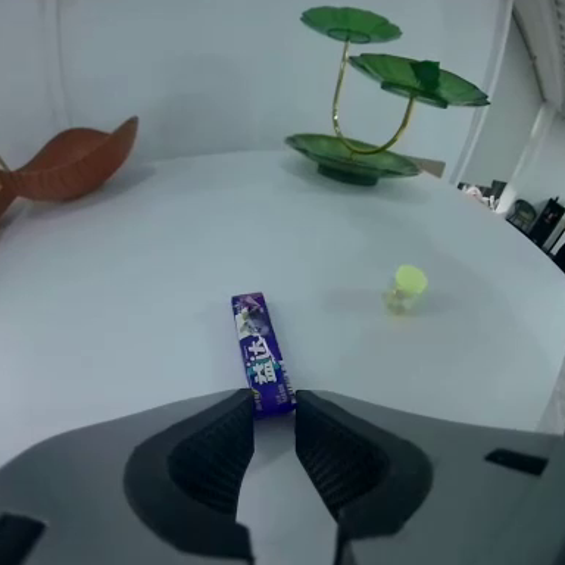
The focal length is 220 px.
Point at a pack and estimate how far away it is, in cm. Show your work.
Location: (262, 346)
Edges: (243, 360), (278, 349)
Apparent size = sqrt((278 - 243)**2 + (360 - 349)**2) = 37 px
Actual size ~ 2.1 cm
Distance from the camera = focal length * actual size / apparent size = 220 * 2.1 / 37 = 12.5 cm
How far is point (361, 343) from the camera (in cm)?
13.8
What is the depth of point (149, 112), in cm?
39.1
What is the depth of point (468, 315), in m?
0.159
